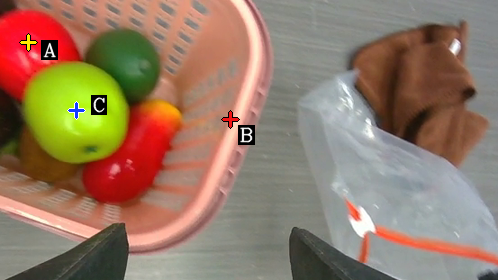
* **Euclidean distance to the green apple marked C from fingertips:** 16 cm
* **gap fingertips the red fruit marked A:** 24 cm
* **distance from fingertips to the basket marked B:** 11 cm
